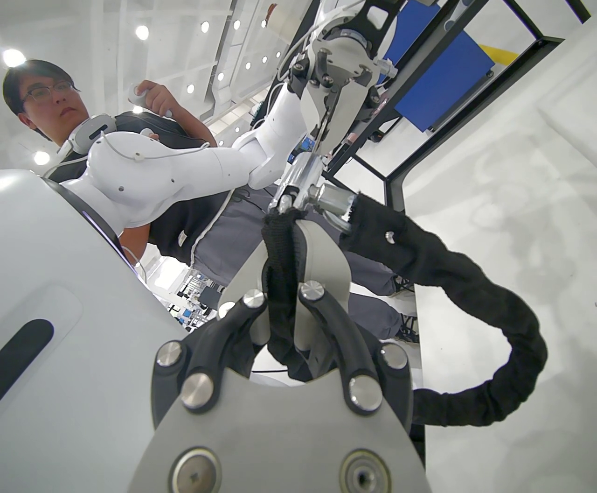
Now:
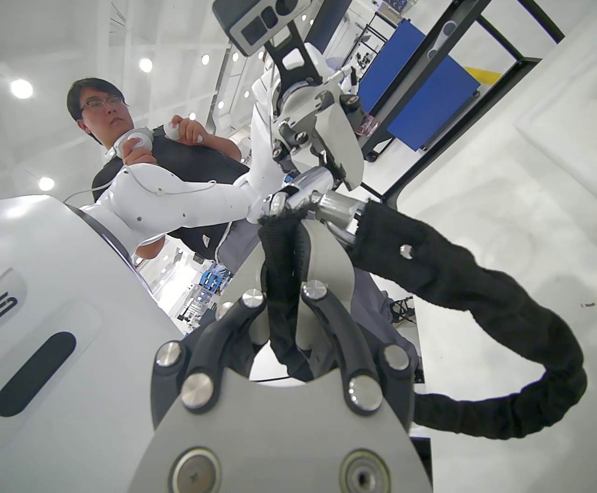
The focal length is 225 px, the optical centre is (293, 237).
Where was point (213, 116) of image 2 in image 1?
[213, 88]
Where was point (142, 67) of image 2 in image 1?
[139, 35]
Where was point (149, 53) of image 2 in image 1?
[146, 19]
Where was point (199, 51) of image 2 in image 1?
[198, 18]
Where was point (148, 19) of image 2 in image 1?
out of view
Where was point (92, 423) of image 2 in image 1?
[75, 413]
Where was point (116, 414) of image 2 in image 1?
[101, 403]
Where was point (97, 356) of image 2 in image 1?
[78, 345]
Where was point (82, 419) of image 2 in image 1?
[64, 408]
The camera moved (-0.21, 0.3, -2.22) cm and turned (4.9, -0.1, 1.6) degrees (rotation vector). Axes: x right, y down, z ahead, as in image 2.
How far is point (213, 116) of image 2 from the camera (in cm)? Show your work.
Same point in image 1: (213, 88)
Lens distortion: small
Without the rotation = (213, 88) rotated by (-4.9, 0.1, -1.6) degrees = (214, 116)
Disparity in x = 214 - 213 = 1 px, too small to triangulate
Estimated depth: about 553.2 cm
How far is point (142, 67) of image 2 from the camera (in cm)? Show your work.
Same point in image 1: (139, 35)
Lens distortion: too large to triangulate
Estimated depth: about 340.7 cm
